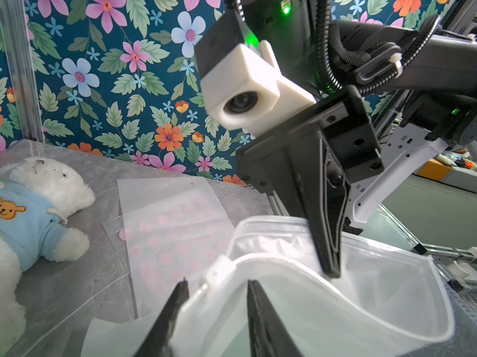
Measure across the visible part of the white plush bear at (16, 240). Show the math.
Physical span ≈ 23.9 cm
Opposite edges: (16, 164), (16, 340)
Span in pixels = 340 - 164 = 176 px
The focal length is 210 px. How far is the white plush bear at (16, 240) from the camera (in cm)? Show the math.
Depth = focal length × physical span / span in pixels = 210 × 23.9 / 176 = 28.5 cm
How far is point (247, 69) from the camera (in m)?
0.097
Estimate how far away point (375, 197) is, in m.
0.380
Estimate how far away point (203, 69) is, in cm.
11.0
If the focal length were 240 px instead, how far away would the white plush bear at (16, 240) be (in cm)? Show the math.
Depth = focal length × physical span / span in pixels = 240 × 23.9 / 176 = 32.6 cm
